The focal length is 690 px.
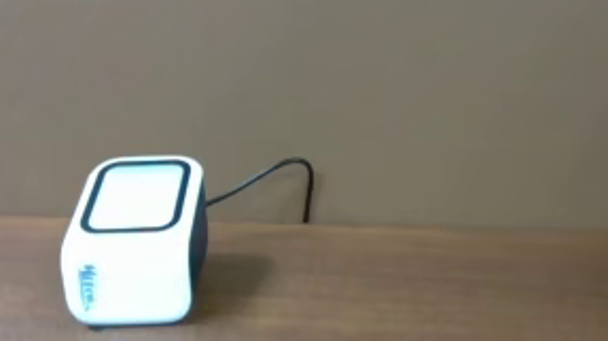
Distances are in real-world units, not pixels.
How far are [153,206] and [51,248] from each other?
16.9 cm

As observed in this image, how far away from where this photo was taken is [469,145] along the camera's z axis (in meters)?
0.593

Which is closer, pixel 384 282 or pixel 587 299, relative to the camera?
pixel 587 299

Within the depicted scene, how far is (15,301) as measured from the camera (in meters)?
0.539

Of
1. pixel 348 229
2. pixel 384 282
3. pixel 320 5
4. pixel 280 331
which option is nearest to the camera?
pixel 280 331

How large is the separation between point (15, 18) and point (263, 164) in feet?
0.813

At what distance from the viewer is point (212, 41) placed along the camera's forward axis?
24.03 inches

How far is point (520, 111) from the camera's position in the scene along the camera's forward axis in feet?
1.882

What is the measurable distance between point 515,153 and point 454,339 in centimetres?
20.7

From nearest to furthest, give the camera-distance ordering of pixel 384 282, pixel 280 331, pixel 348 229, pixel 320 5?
pixel 280 331 → pixel 384 282 → pixel 320 5 → pixel 348 229

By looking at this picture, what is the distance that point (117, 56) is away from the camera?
0.634 meters

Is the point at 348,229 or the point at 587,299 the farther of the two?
the point at 348,229

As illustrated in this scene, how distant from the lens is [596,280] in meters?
0.509

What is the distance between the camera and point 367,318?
481 millimetres

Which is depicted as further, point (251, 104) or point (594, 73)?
point (251, 104)

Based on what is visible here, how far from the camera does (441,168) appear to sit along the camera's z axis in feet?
1.986

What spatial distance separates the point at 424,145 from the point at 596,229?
174 millimetres

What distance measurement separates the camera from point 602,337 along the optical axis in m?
0.437

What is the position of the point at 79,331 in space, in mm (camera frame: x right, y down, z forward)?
(-157, 114, 491)

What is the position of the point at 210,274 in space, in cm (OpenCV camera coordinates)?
(-7.4, 8.5, 56.3)

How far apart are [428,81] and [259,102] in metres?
0.149

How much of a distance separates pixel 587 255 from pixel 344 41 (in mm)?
270

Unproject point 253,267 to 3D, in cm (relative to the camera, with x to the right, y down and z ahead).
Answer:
(-4.0, 8.1, 56.7)
